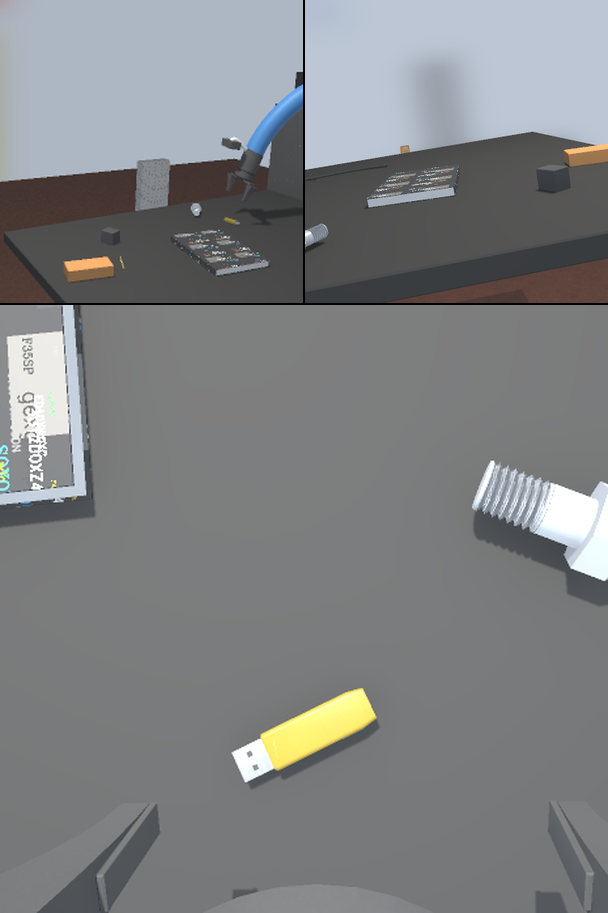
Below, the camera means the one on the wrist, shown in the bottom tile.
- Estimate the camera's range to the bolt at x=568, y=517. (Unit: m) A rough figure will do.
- Somewhere near 0.21m.
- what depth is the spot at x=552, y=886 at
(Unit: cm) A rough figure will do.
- I'd estimate 21cm.
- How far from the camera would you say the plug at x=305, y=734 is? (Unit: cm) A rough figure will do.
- 22cm or so.
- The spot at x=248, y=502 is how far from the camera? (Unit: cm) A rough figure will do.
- I'd estimate 24cm.
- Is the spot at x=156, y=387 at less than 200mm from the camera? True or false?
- false
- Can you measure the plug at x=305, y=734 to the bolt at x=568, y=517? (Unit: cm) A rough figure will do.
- It comes to 12cm.
